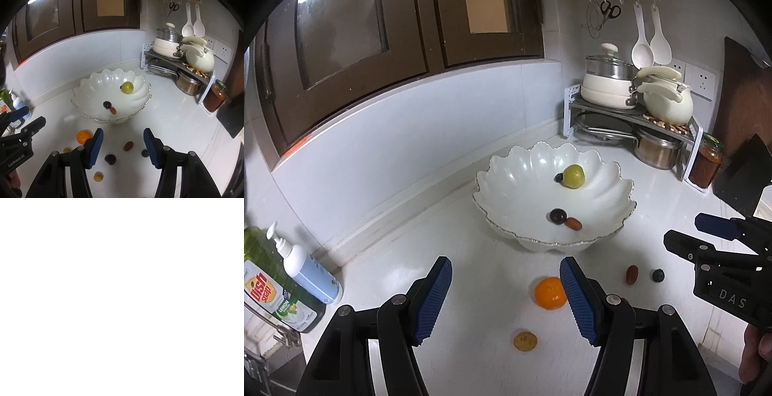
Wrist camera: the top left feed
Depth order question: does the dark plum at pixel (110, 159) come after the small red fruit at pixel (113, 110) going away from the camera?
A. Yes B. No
B
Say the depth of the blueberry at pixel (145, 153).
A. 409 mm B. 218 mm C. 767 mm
B
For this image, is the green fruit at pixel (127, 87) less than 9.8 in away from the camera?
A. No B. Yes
A
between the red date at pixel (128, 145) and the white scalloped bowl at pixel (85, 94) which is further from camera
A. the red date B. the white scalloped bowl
B
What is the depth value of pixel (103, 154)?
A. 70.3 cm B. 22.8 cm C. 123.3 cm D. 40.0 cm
B
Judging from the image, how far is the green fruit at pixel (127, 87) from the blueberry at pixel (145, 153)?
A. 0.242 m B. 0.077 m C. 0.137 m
A
